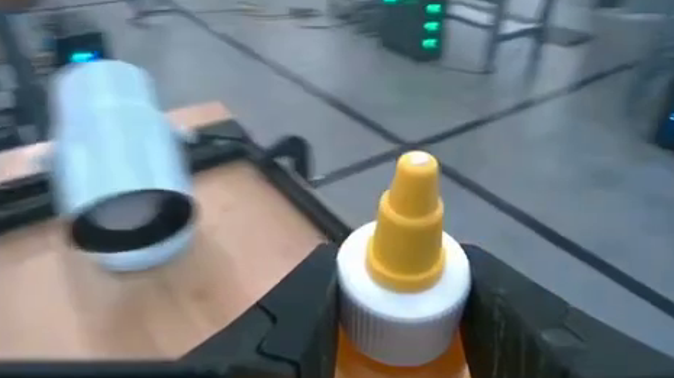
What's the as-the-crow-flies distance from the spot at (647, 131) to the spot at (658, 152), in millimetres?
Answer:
approx. 252 millimetres
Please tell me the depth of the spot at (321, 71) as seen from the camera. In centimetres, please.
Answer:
approx. 326.8 centimetres
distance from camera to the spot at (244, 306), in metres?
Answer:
approx. 0.430 metres
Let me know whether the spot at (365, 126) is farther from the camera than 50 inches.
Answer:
yes
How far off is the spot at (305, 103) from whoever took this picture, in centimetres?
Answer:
approx. 281.6 centimetres
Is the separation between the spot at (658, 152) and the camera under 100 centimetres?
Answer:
no
